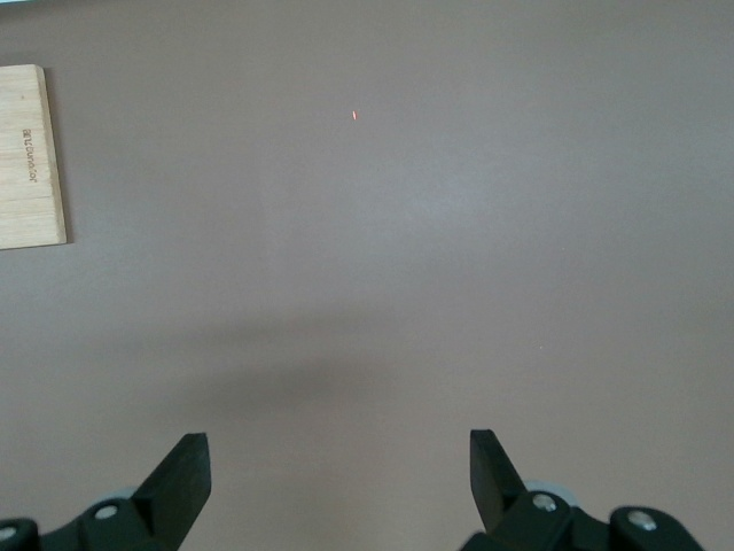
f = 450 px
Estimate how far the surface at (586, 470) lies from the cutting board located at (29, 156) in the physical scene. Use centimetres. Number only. 88.5
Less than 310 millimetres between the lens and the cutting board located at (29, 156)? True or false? False
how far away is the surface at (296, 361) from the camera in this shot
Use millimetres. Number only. 619
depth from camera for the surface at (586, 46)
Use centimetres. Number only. 59.4
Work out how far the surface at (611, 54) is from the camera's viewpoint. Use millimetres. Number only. 595
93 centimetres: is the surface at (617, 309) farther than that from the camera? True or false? False
